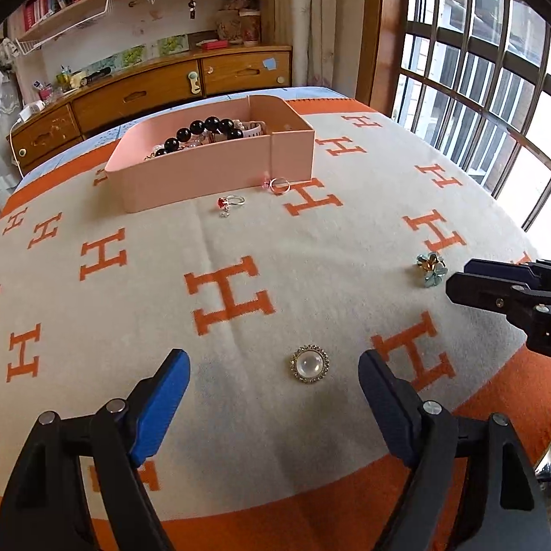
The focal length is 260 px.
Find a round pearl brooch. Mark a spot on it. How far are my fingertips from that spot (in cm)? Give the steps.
Where the fingertips would meet: at (270, 353), depth ≈ 13.1 cm
Round pearl brooch: at (309, 364), depth ≈ 13.0 cm
Forward = object depth - fingertip depth = 13.0 - 13.1 = -0.1 cm
Right of the fingertips ≈ 2.0 cm
Down from the fingertips ≈ 0.6 cm
Distance = sqrt(forward^2 + right^2 + down^2) = sqrt((-0.1)^2 + 2.0^2 + 0.6^2) = 2.1 cm
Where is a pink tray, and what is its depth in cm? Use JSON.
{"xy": [204, 174], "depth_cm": 19.4}
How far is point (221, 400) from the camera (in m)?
0.121
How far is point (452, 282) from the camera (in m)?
0.131
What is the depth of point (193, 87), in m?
0.718
